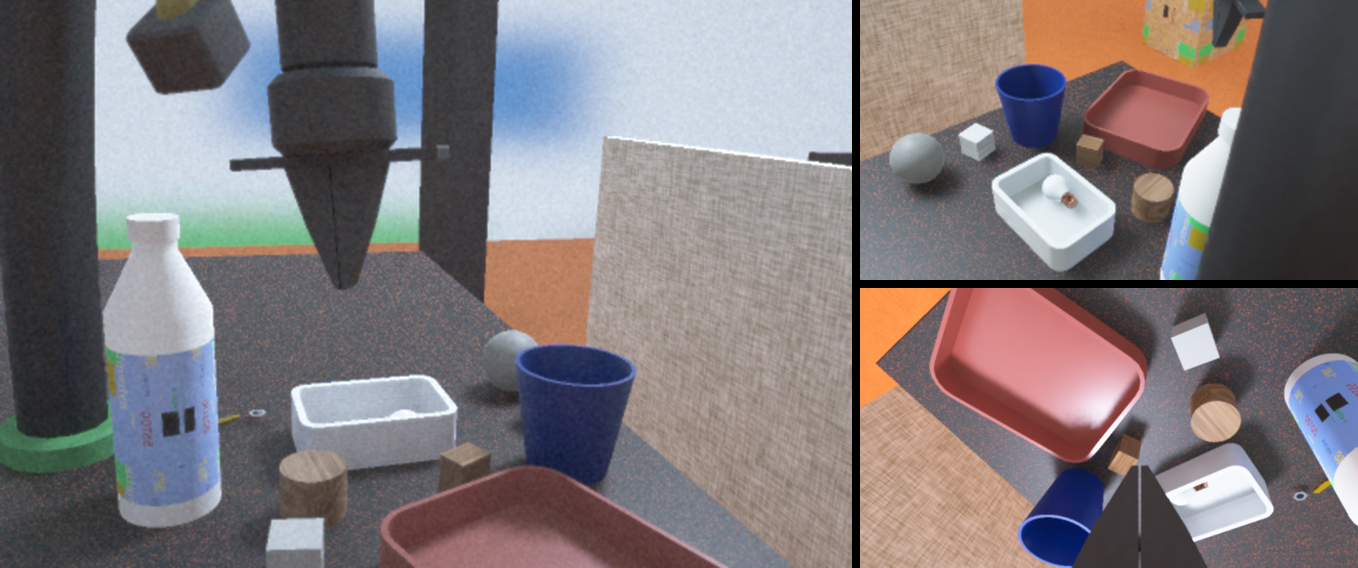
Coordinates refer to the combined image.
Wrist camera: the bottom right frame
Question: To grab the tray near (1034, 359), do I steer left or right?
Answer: left

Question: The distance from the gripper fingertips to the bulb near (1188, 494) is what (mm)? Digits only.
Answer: 217

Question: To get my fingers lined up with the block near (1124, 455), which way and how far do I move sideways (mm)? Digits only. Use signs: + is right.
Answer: -15

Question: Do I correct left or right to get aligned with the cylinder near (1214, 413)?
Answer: right

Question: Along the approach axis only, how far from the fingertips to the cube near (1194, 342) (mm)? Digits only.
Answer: 140

